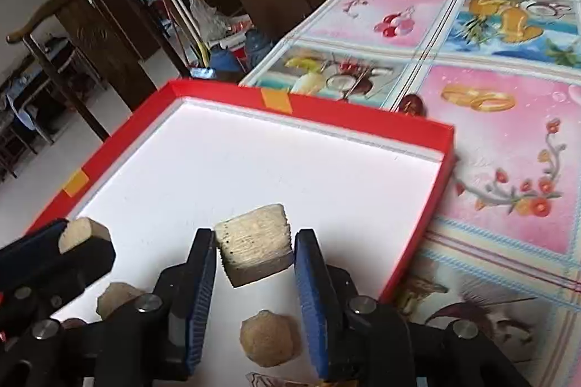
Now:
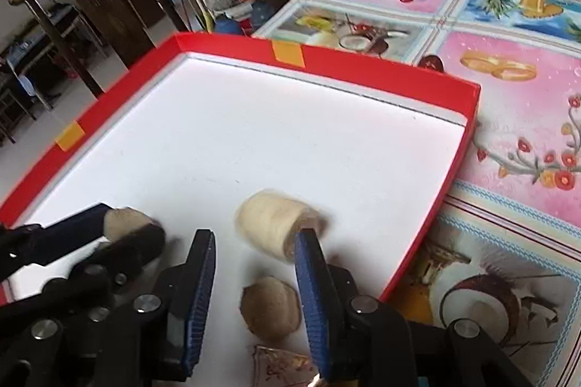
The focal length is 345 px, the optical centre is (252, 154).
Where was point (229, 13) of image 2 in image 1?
[223, 43]
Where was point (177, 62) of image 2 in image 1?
[174, 108]
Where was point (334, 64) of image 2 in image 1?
[320, 110]
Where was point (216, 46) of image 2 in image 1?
[209, 92]
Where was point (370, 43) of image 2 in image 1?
[355, 82]
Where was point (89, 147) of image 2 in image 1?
[93, 193]
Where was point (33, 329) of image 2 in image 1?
on the gripper
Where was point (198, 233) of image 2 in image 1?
on the gripper
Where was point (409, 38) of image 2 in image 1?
[392, 75]
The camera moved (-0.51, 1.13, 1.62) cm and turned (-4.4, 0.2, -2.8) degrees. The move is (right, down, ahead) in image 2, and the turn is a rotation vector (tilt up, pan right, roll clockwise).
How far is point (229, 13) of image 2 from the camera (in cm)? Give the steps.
Same point in image 1: (223, 43)
Lens distortion: too large to triangulate
Depth: about 168.1 cm
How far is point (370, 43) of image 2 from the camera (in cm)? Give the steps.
Same point in image 1: (355, 82)
Lens distortion: too large to triangulate
Depth: about 24.2 cm
